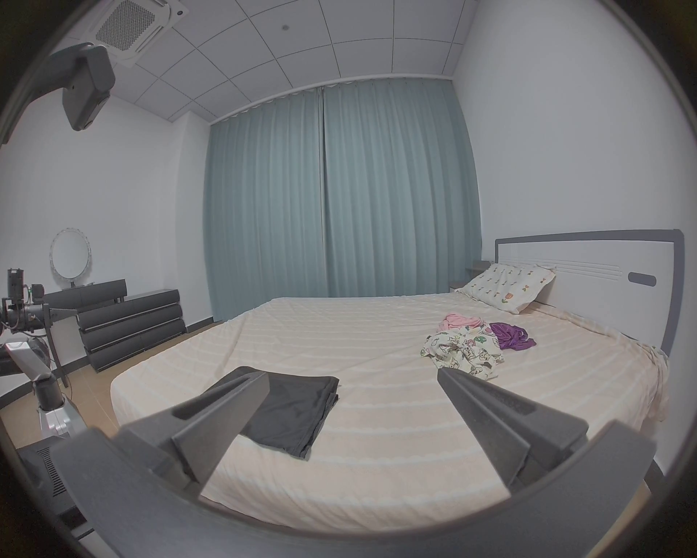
How far is the point at 278,156 from where the picture was taken? Report lengths in metres. Tell me briefly.
About 1.85m from the camera.

How far is the point at 300,385 from where the picture was taken? Report lengths in metres. Tell me briefly.
About 0.47m from the camera.

How far is the point at 397,172 from where the picture was taken? Report lengths in metres. Tell me briefly.
About 1.71m from the camera.

